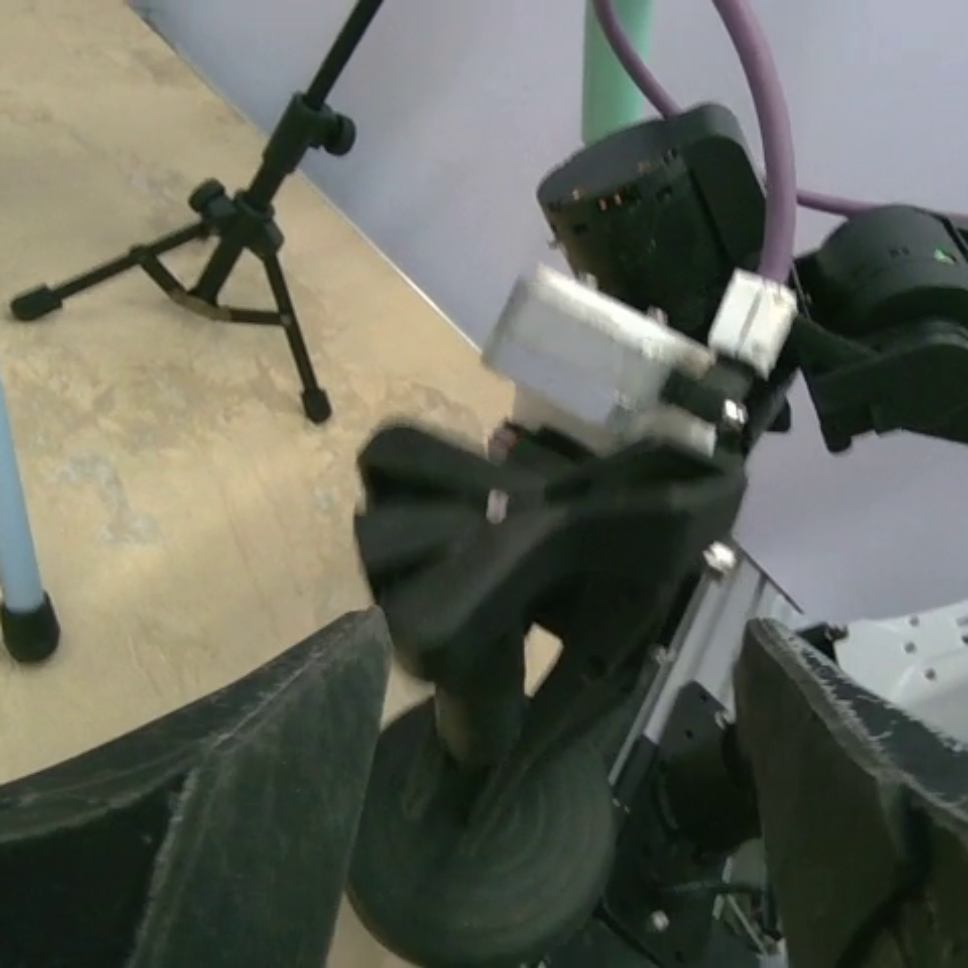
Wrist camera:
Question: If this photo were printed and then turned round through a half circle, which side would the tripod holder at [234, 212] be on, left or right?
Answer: Right.

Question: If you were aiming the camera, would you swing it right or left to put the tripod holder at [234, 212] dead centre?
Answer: Left.

